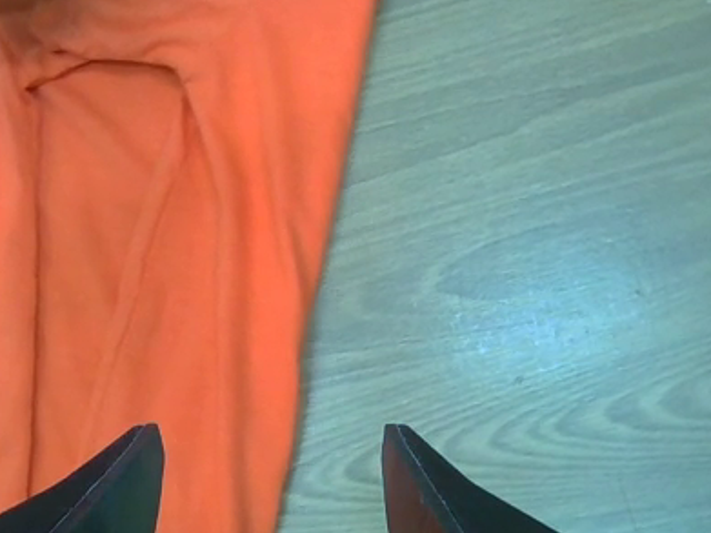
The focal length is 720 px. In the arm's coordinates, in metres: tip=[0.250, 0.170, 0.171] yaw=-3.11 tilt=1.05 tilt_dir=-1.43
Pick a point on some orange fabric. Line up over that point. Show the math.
Orange fabric: at (113, 133)
Where the gripper would land: (355, 458)
Offset right in the picture ~ -0.109 m
Offset up in the picture ~ 0.154 m
Picture right, in the arm's axes = (cos(yaw), sin(yaw)) = (cos(-3.11), sin(-3.11)) = (-1.000, -0.032)
Picture up, in the arm's axes = (-sin(yaw), cos(yaw)) = (0.032, -1.000)
Move = offset right * picture right + offset up * picture up = -0.109 * (-1.000, -0.032) + 0.154 * (0.032, -1.000) = (0.114, -0.151) m
Target = tip + move = (0.250, 0.170) + (0.114, -0.151) = (0.364, 0.019) m
Length of the move = sqrt(0.114**2 + (-0.151)**2) = 0.189 m
Already lined up (within 0.02 m)? 0.189 >= 0.02, so no
